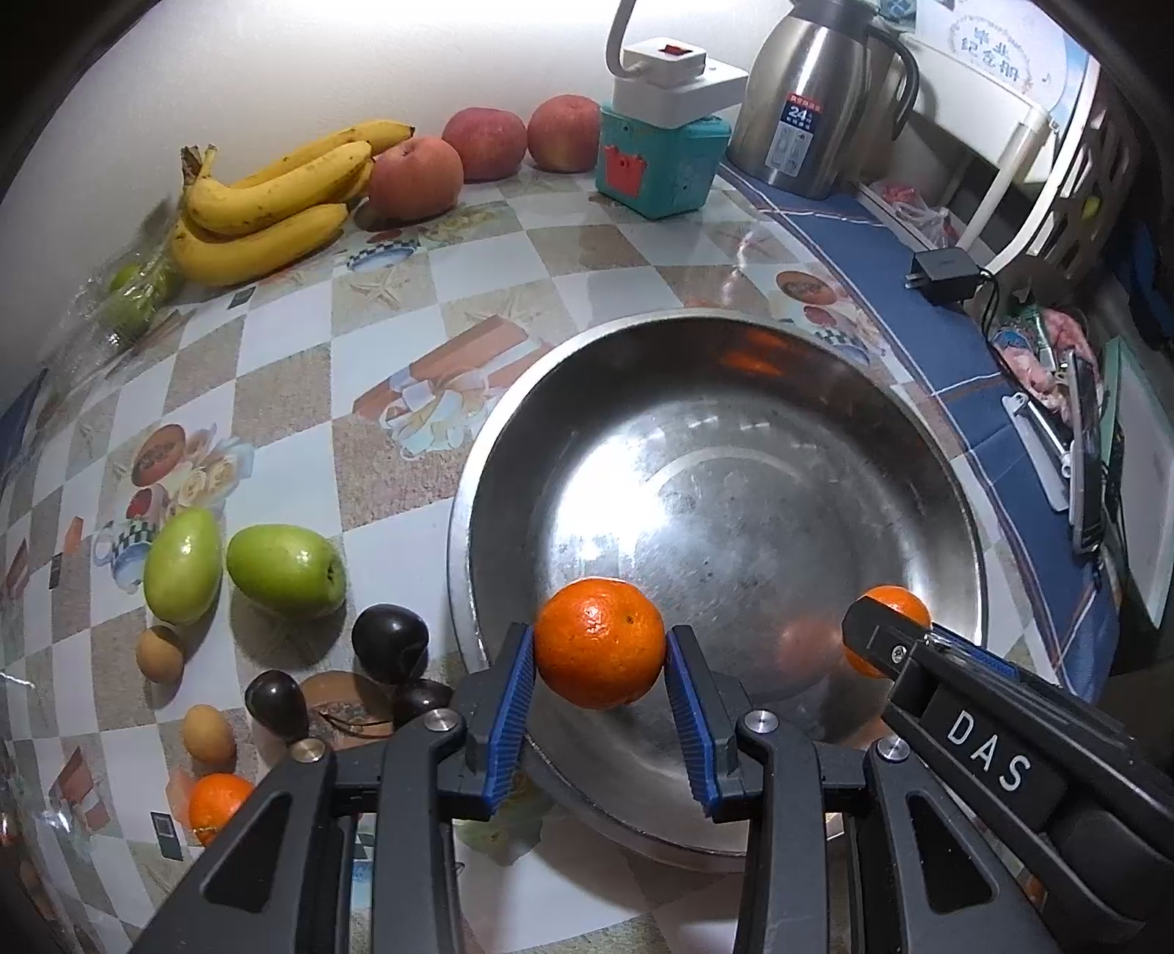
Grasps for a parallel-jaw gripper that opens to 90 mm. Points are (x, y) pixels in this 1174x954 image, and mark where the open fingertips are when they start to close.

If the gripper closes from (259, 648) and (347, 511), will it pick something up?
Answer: Yes

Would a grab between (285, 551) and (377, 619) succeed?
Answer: No

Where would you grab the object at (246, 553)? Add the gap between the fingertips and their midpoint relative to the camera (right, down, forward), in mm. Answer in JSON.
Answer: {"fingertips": [[285, 647], [308, 517]], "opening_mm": 55, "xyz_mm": [-120, 26, 151]}

